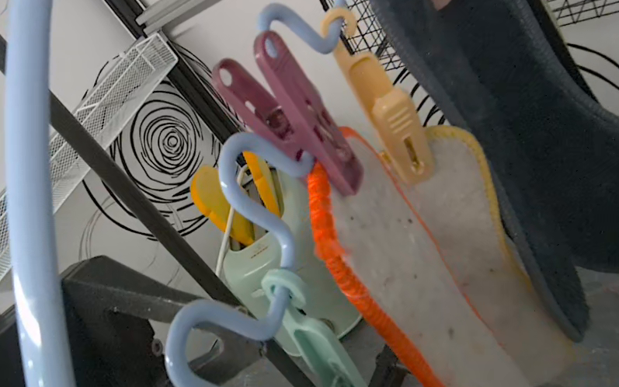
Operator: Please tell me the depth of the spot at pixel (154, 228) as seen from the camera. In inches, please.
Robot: 15.3 in from the camera.
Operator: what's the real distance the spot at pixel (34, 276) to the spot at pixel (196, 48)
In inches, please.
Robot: approx 32.6 in
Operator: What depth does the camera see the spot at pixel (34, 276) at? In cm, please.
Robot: That's 8.5 cm.
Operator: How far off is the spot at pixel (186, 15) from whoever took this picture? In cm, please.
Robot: Depth: 80.8 cm.
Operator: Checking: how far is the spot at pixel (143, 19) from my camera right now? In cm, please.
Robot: The camera is 80.8 cm from the spot at pixel (143, 19).
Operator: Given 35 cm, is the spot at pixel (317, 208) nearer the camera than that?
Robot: Yes.
